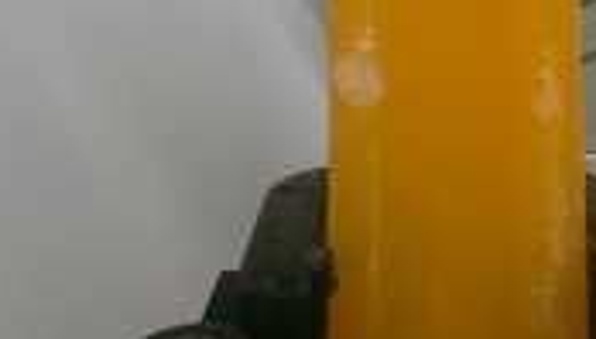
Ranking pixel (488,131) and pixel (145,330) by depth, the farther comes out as pixel (145,330).
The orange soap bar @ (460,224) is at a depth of 3.2 inches.
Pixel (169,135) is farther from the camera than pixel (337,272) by 6.3 inches.
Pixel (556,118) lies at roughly 3.2 inches from the camera.
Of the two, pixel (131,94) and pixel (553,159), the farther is pixel (131,94).
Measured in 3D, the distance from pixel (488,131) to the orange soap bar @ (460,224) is 0.4 inches.
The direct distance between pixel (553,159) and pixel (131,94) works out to 7.3 inches.
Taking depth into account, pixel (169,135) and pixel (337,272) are 6.6 inches apart.
